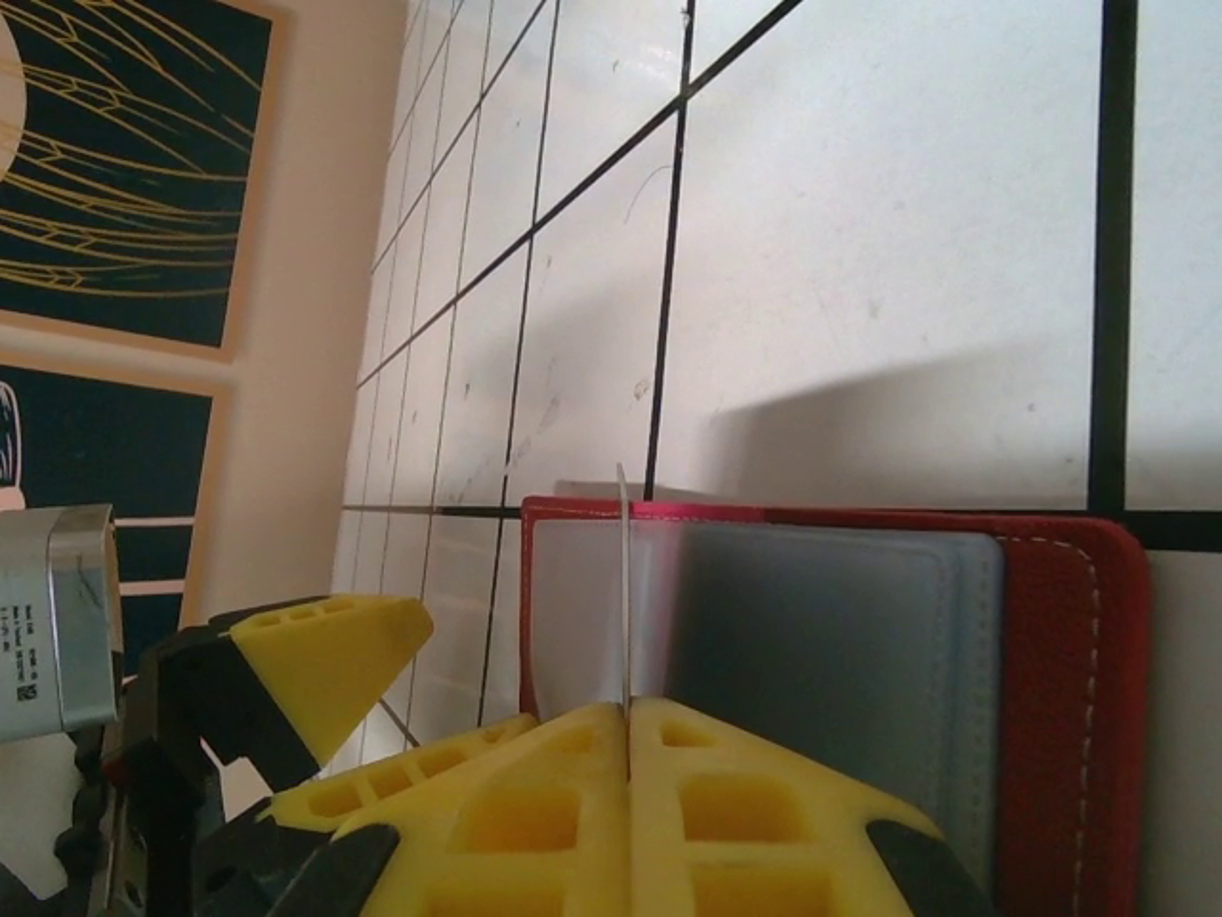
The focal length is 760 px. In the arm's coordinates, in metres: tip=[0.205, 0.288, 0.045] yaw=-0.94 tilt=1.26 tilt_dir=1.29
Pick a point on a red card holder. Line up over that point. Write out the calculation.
Red card holder: pixel (1075, 654)
Where the gripper would land: (808, 745)
Gap right in the picture ≈ 0.038 m
Gap up in the picture ≈ 0.007 m
Picture right, in the arm's axes = (cos(yaw), sin(yaw)) = (cos(-0.94), sin(-0.94)) = (0.590, -0.808)
Picture up, in the arm's axes = (-sin(yaw), cos(yaw)) = (0.808, 0.590)
Move = gap right × picture right + gap up × picture up = 0.038 × (0.590, -0.808) + 0.007 × (0.808, 0.590) = (0.028, -0.027) m
Target = tip + move = (0.205, 0.288) + (0.028, -0.027) = (0.233, 0.261) m
Distance to move = √(0.028² + (-0.027)²) = 0.039 m
Already lined up (within 0.02 m)? 0.039 ≥ 0.02, so no
